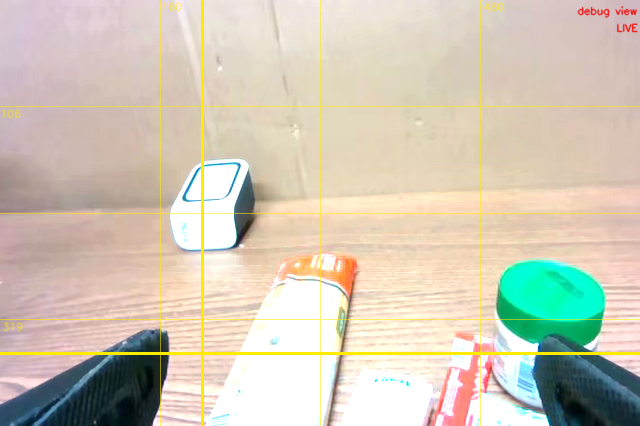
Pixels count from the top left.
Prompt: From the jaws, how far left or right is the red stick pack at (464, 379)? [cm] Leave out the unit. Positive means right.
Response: 8.2

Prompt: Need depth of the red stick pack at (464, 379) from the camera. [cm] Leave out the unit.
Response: 28.7

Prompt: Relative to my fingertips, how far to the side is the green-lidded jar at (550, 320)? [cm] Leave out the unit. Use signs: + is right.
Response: 12.0

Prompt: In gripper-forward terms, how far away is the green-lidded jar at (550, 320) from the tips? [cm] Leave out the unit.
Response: 11.5

